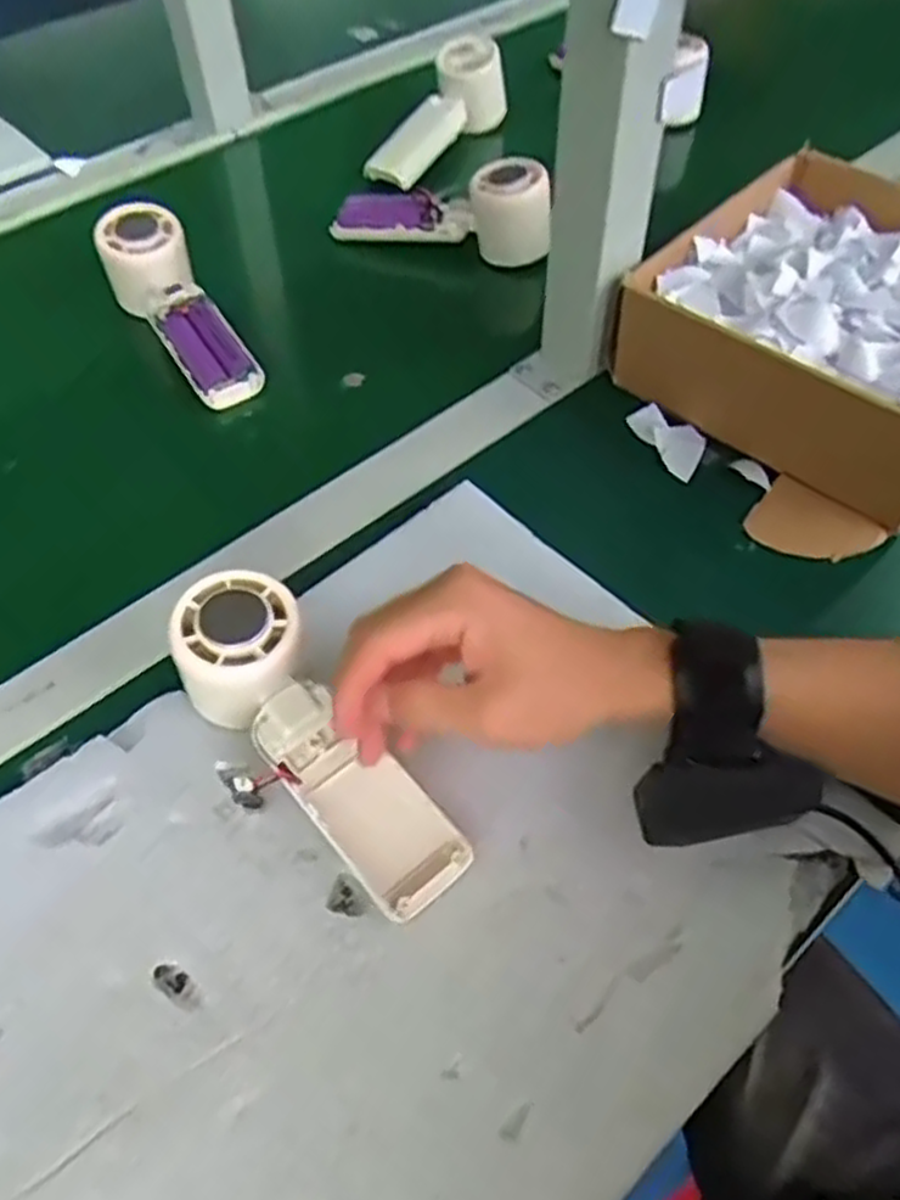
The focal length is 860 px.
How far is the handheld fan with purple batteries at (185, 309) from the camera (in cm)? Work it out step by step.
Opposite edges: (115, 206), (229, 409)
True size ≈ 15.7 cm
Size in pixels = √((229 - 115)² + (409 - 206)²) = 233 px
Distance from the camera = focal length · true size / size in pixels = 860 · 15.7 / 233 = 57.9 cm
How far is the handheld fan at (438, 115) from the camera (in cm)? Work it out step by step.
Opposite edges: (498, 45), (401, 190)
True size ≈ 15.0 cm
Size in pixels = √((498 - 401)² + (190 - 45)²) = 174 px
Distance from the camera = focal length · true size / size in pixels = 860 · 15.0 / 174 = 74.1 cm
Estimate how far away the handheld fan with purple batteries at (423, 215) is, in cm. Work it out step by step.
Opposite edges: (329, 228), (550, 228)
True size ≈ 16.4 cm
Size in pixels = 550 - 329 = 221 px
Distance from the camera = focal length · true size / size in pixels = 860 · 16.4 / 221 = 63.8 cm
